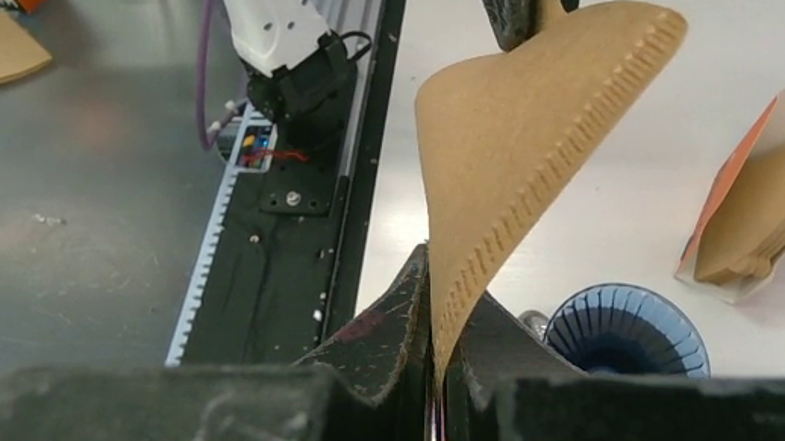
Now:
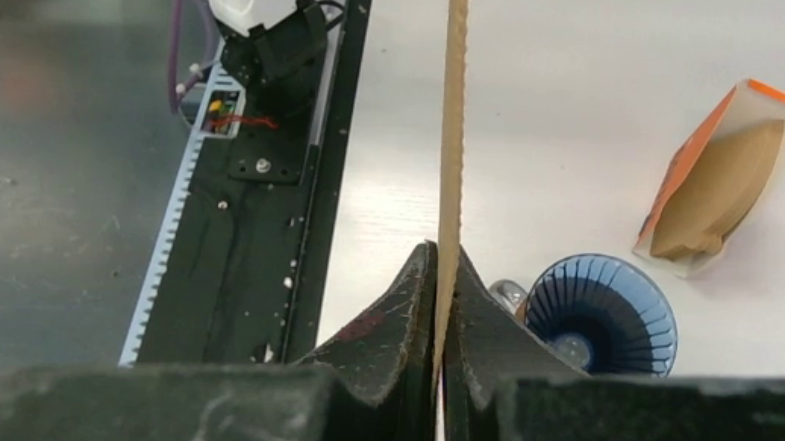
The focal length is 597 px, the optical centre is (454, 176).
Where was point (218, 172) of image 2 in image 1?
[251, 206]
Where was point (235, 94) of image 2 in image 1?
[269, 129]
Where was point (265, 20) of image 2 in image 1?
[288, 61]
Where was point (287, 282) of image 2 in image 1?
[316, 315]
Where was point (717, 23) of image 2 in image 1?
[763, 29]
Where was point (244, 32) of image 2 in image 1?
[268, 73]
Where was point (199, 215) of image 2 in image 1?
[232, 250]
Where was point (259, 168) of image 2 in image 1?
[290, 201]
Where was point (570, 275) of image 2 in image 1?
[592, 305]
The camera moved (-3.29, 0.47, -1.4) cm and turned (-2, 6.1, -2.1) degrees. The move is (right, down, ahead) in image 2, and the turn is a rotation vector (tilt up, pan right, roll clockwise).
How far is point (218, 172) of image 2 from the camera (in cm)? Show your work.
Match in image 1: (251, 206)
Lens distortion: small
With the camera's turn undone = (251, 206) rotated by (2, -6.1, 2.1) degrees = (177, 177)
Parallax in x = 177 - 218 = -41 px
Pixels from centre = 177 - 454 = -277 px
Depth = (focal length · move right - pixels from centre · move ahead) / parallax = (597 · (-3.29) - (-277) · (-1.4)) / (-41) = (-1964.13 - 387.8) / (-41) = -2351.93 / (-41) = 57.4 cm
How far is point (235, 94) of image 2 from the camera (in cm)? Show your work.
Match in image 1: (269, 129)
Lens distortion: small
With the camera's turn undone = (269, 129) rotated by (2, -6.1, 2.1) degrees = (198, 97)
Parallax in x = 198 - 235 = -37 px
Pixels from centre = 198 - 454 = -256 px
Depth = (focal length · move right - pixels from centre · move ahead) / parallax = (597 · (-3.29) - (-256) · (-1.4)) / (-37) = (-1964.13 - 358.4) / (-37) = -2322.53 / (-37) = 62.8 cm
